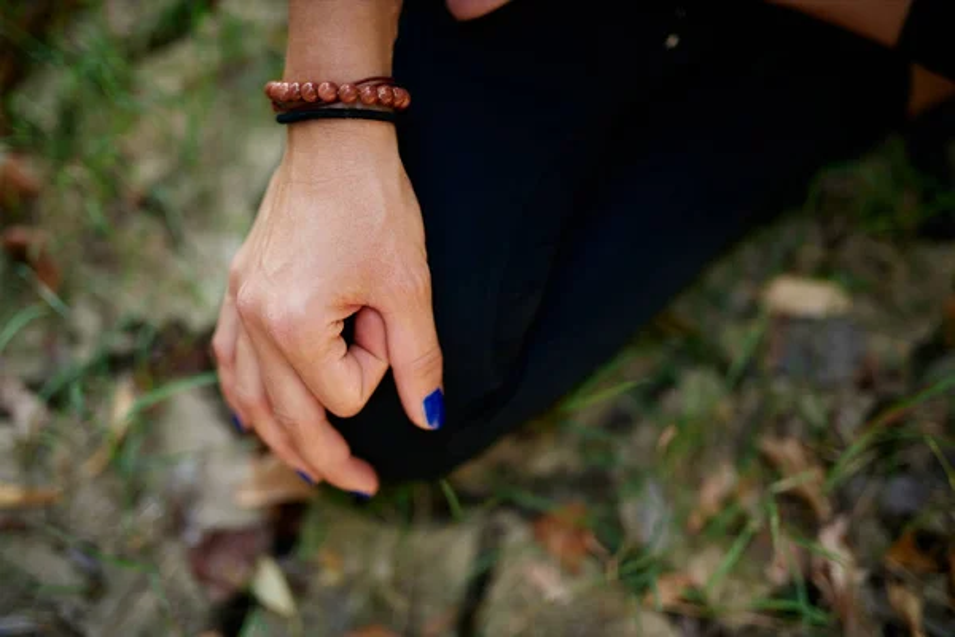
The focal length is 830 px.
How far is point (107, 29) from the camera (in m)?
0.628
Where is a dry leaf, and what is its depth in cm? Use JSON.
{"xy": [113, 427], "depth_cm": 50.4}
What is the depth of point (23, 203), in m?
0.572
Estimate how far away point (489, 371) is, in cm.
41.5
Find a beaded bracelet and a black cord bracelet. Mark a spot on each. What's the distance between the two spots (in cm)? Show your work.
Beaded bracelet: at (338, 94), depth: about 37.4 cm
Black cord bracelet: at (335, 115), depth: about 37.4 cm
Gap across the image: about 0.9 cm
Depth gap = 37.4 - 37.4 = 0.0 cm
Total distance = sqrt(gap across the image^2 + depth gap^2) = sqrt(0.9^2 + 0.0^2) = 0.9 cm
